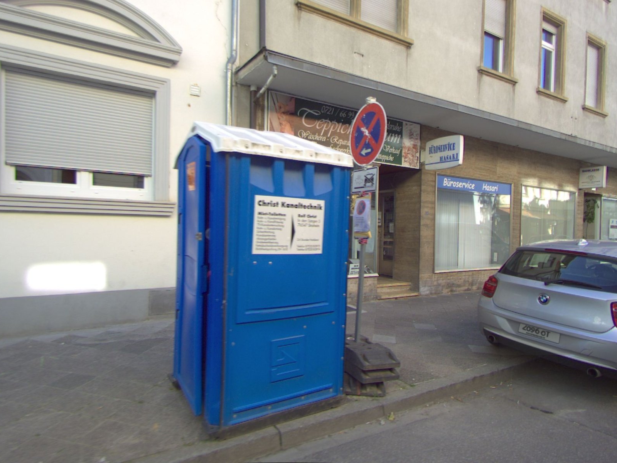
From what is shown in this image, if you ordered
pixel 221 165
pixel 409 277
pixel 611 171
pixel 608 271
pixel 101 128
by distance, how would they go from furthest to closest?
pixel 611 171
pixel 409 277
pixel 101 128
pixel 608 271
pixel 221 165

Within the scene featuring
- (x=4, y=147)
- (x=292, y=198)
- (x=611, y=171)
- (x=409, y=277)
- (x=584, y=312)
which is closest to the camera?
(x=292, y=198)

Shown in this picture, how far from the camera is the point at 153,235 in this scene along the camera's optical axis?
5.30 metres

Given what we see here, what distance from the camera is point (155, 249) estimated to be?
209 inches

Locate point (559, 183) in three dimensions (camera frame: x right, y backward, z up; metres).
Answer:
(7.24, -11.40, 1.35)

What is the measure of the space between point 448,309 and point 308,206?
4.90 meters

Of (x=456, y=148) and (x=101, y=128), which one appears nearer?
(x=101, y=128)

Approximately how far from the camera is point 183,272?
320 centimetres

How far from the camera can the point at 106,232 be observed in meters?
4.97

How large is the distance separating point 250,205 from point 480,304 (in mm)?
3213

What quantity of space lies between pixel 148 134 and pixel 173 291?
2.22m

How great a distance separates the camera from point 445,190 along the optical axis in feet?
30.9

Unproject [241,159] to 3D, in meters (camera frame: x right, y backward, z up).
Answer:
(-0.46, -2.60, 0.47)

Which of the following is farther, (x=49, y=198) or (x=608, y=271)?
(x=49, y=198)

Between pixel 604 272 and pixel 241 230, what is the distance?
12.5 feet

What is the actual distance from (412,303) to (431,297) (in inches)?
30.4

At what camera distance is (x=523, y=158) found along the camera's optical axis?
1041 cm

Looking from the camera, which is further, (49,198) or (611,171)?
(611,171)

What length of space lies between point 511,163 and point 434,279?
3958 mm

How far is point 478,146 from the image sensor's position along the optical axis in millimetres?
9286

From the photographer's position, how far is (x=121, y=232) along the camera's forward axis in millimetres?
5076

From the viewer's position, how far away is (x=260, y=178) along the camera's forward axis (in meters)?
2.70

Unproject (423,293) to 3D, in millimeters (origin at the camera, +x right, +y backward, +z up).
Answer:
(2403, -8098, -1241)
